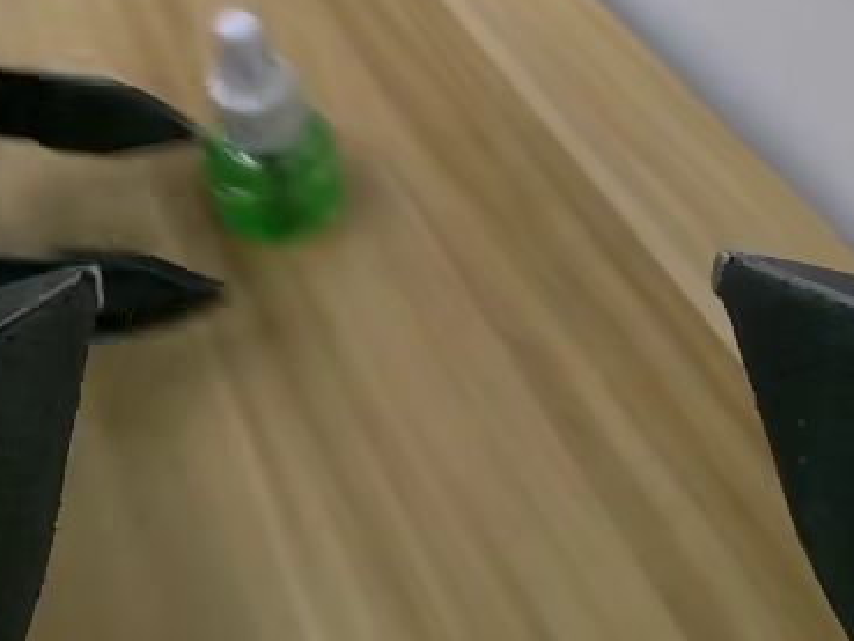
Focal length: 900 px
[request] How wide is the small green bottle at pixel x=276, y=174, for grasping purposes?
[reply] 3.7cm.
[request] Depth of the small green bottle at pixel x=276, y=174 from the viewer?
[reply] 31.9cm.
